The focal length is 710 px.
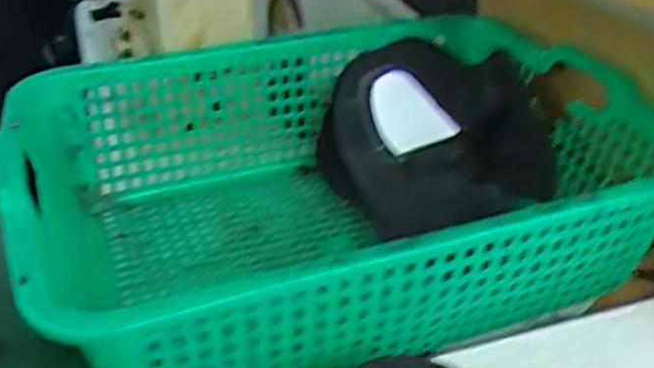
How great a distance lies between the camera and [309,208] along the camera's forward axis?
698 mm

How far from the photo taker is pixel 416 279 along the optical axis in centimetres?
45.0

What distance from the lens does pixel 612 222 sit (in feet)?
1.654

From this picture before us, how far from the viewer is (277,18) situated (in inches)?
33.35

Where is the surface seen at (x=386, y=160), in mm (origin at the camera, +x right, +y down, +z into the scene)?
(57, -23, 682)

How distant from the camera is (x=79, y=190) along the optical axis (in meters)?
0.688

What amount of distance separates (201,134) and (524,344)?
375 mm

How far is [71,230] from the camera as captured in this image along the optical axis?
0.565 meters

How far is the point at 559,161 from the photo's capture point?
2.193 feet

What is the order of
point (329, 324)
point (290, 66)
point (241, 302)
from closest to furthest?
point (241, 302) < point (329, 324) < point (290, 66)

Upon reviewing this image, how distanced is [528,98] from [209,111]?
32.2cm

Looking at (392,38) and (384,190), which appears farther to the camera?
(392,38)

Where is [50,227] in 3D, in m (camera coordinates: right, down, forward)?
(-0.208, 0.033, 0.532)

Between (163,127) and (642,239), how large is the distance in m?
0.438

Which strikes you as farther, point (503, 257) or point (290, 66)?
point (290, 66)

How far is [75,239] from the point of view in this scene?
57.2 cm

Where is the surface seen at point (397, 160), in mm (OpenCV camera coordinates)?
(67, -23, 674)

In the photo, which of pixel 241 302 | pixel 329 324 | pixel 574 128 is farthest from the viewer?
pixel 574 128

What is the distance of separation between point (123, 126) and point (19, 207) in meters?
0.210

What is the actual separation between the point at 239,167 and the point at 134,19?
492mm

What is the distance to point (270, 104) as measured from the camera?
73.4 centimetres

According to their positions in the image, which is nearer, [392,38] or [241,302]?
[241,302]

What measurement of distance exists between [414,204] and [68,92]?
34.8cm
